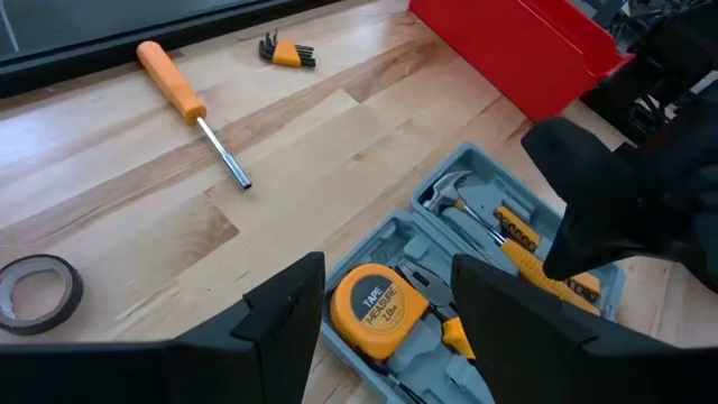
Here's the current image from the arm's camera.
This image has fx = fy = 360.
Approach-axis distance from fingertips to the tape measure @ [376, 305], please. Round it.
It's 12 centimeters.
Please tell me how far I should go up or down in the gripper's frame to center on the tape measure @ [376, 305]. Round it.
It's 10 centimeters down in the gripper's frame.
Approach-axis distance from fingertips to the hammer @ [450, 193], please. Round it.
It's 23 centimeters.
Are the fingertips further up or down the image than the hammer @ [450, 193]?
The fingertips are further down in the image.
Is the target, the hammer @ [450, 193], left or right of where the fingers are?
Right, that's it.
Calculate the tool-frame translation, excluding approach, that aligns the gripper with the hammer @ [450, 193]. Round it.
It's 7 centimeters right and 5 centimeters down in the gripper's frame.
